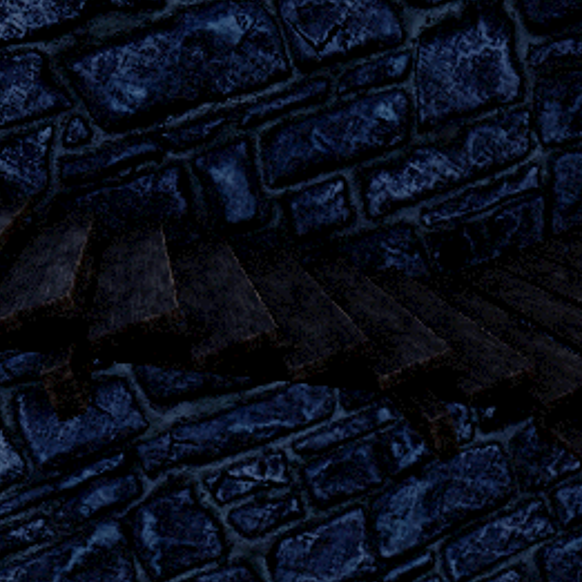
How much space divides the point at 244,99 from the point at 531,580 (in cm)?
441

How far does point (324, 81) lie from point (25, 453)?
3.01 m

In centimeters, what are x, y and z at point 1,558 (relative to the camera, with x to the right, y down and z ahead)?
(-180, 162, 497)

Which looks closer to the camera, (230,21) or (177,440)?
(230,21)

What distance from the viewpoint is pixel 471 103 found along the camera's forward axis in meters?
4.78

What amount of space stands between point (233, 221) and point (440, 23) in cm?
194

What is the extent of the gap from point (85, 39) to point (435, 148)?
238cm

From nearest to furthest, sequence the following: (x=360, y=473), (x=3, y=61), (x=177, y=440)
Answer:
(x=3, y=61)
(x=177, y=440)
(x=360, y=473)

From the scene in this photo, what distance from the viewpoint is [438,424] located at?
300 centimetres

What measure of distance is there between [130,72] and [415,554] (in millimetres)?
4037

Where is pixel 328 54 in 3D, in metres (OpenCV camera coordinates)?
(0.25, -1.56, 4.48)

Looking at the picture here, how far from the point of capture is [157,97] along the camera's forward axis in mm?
4346

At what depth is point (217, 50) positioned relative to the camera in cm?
434

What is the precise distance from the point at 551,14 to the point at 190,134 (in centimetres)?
267

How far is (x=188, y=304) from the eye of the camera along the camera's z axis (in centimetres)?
342

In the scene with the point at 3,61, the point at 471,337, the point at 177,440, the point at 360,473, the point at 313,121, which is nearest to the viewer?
the point at 471,337

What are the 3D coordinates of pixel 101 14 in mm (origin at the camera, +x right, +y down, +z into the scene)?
(-1125, -1666, 4146)

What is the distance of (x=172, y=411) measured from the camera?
4940mm

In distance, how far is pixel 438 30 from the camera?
4.58 metres

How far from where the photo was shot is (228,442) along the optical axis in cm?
509

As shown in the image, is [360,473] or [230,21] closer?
[230,21]

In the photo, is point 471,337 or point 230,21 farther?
point 230,21

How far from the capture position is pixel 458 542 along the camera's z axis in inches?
225
